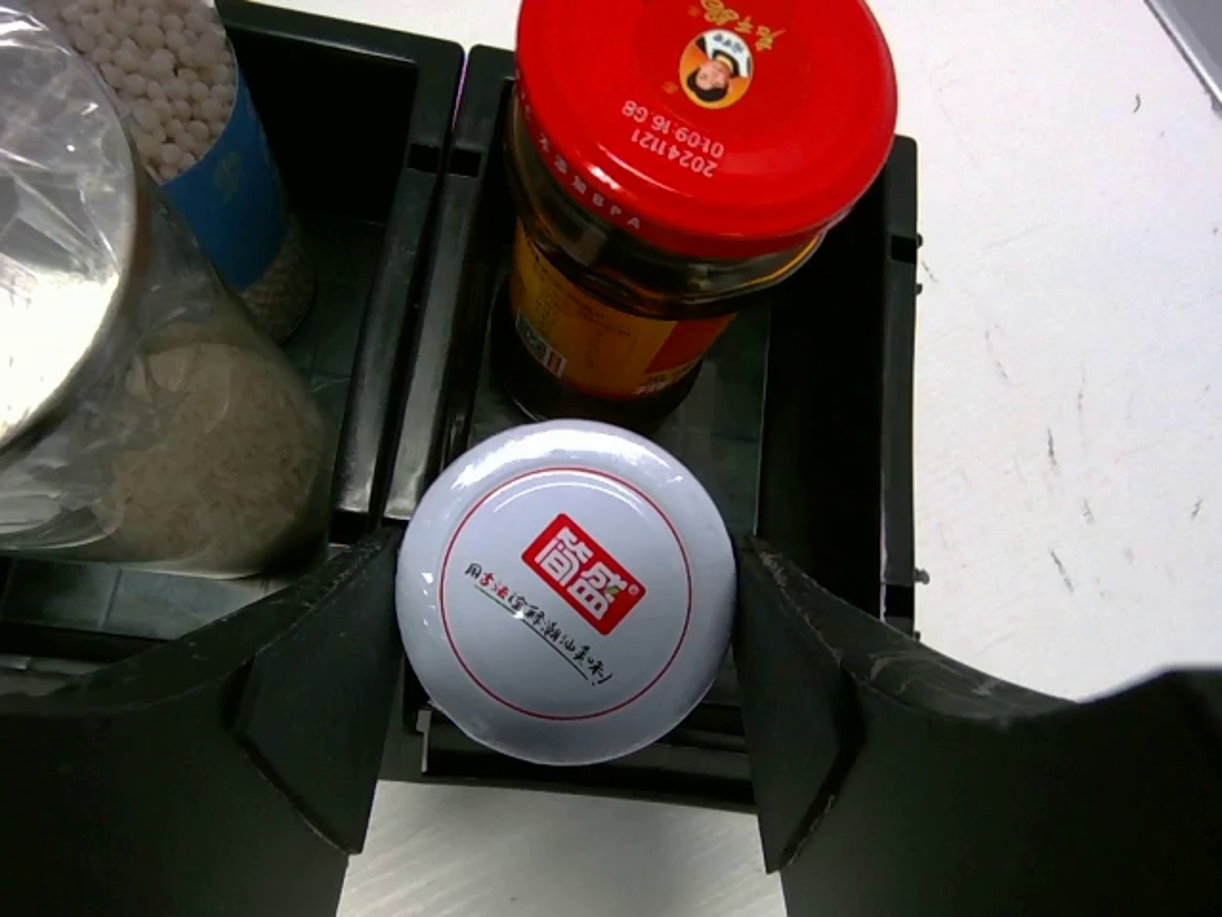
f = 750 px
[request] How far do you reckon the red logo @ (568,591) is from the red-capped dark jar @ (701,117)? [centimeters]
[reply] Around 7.9 cm, point to point.
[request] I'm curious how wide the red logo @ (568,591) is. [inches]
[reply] Probably around 0.4 in.
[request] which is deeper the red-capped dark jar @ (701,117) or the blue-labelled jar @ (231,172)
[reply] The farther one is the blue-labelled jar.
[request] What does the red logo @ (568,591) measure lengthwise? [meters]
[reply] Looks like 0.019 m.
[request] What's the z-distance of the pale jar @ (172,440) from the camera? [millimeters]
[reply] 113 mm or so.
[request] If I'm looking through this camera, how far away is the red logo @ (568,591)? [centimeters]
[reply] 12.6 cm.
